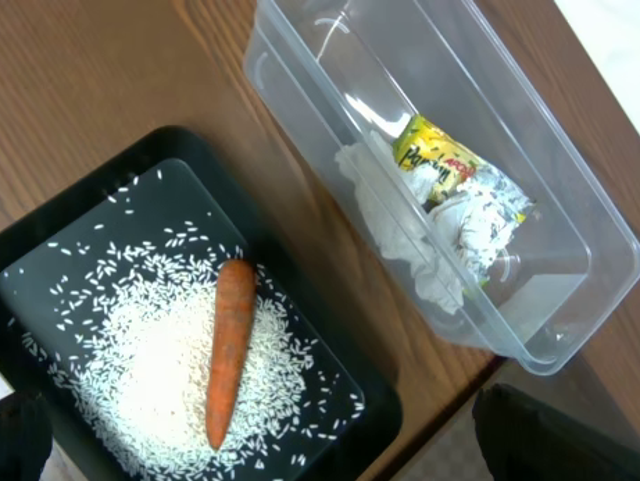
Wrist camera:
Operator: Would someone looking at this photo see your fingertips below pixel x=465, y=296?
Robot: Yes.
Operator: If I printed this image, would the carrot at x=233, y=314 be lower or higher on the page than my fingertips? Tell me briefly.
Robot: In the image, the carrot at x=233, y=314 appears higher than the fingertips.
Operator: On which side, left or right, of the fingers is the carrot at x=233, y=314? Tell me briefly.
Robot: Left, I think.
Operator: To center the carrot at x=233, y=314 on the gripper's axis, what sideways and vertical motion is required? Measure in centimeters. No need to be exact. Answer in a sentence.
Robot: You'd move 2cm to the left and 10cm down.
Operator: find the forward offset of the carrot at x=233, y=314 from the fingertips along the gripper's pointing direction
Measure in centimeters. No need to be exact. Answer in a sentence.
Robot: I'd say 19cm.
